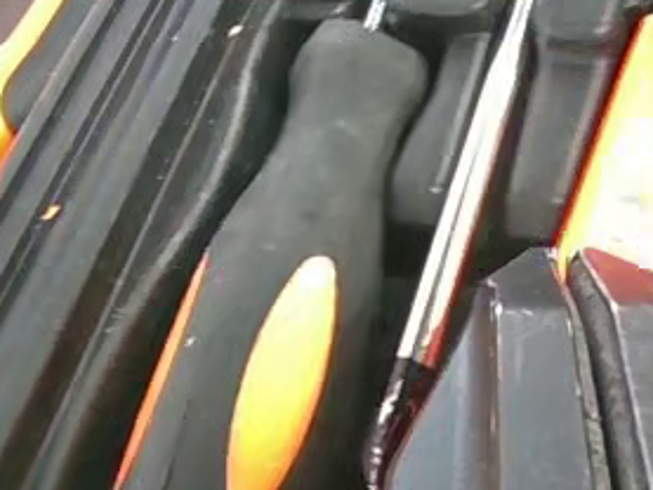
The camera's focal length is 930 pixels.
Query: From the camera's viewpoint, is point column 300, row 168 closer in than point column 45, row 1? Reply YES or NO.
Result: YES
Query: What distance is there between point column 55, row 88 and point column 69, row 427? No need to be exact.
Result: I get 2 inches.
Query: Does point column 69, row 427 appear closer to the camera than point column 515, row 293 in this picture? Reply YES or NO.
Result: NO
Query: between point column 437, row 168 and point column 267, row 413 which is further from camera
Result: I'd go with point column 437, row 168.
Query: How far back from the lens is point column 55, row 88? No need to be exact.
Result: Approximately 5 inches.
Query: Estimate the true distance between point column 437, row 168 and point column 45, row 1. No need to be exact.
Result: I'd say 3 inches.
